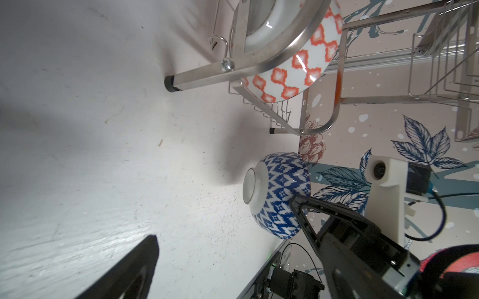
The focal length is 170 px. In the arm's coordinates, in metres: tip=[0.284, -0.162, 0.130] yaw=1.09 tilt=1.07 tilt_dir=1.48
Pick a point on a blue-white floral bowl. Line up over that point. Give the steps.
Blue-white floral bowl: at (278, 179)
Spot straight below the gripper: (125, 197)
Offset right in the picture: about 0.120 m
Offset up in the picture: about -0.001 m
Picture right, in the arm's axes = (cos(yaw), sin(yaw)) = (cos(1.09), sin(1.09)) = (0.462, 0.887)
Picture up, in the arm's axes = (-sin(yaw), cos(yaw)) = (-0.887, 0.462)
Move = offset right * picture right + offset up * picture up = 0.120 * (0.462, 0.887) + (-0.001) * (-0.887, 0.462) = (0.056, 0.106) m
Goal = tip + move = (0.284, -0.162) + (0.056, 0.106) = (0.340, -0.056) m
Distance to move = sqrt(0.056^2 + 0.106^2) = 0.120 m
Lined up before moving (within 0.02 m)? 0.120 >= 0.02, so no
